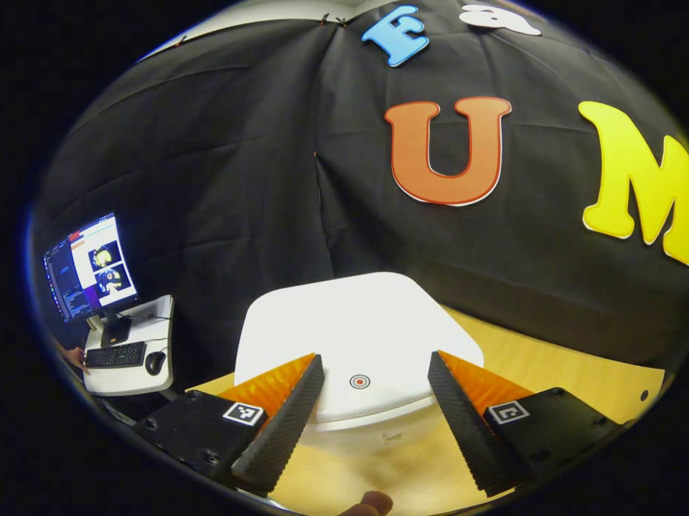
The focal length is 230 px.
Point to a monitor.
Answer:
(90, 267)

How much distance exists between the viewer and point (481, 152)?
0.336 metres

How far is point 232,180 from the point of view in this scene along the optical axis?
634 mm

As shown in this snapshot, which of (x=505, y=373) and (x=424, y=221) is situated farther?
(x=424, y=221)

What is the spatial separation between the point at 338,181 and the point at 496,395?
2.263 ft

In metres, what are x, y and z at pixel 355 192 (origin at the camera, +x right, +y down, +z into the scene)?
(0.027, -0.209, 0.621)

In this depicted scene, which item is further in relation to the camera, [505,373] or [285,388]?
[505,373]

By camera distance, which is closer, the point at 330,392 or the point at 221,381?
the point at 330,392

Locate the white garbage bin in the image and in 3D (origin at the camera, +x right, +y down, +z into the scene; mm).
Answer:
[354,422], at (1, 114, 107)

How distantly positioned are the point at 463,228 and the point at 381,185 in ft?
0.804

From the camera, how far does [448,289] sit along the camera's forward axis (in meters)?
0.499

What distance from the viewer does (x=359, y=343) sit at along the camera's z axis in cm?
16.4

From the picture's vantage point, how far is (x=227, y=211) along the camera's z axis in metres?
0.666

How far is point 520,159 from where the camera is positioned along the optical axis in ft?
0.924

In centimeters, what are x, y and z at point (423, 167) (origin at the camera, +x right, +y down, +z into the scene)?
(16.5, -22.7, 44.2)

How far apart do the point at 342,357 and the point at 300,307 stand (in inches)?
3.33

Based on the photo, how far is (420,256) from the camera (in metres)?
0.518

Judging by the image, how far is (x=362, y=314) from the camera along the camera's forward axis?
0.198 metres

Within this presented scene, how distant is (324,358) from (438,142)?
48.4 cm
